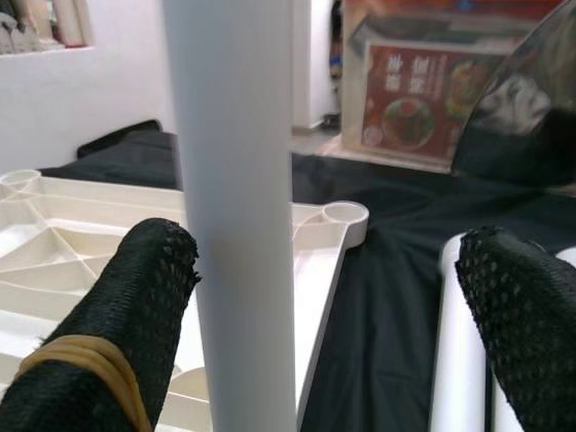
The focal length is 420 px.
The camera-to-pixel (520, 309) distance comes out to 2.9 inches.
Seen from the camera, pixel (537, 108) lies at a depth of 22.7 inches.
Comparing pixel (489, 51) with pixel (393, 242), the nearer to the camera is pixel (393, 242).
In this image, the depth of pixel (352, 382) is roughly 12.3 inches.
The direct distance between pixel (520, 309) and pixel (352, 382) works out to 10.4 inches.
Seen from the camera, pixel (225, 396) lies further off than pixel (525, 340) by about 2.5 inches.
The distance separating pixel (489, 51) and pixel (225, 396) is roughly 24.2 inches.
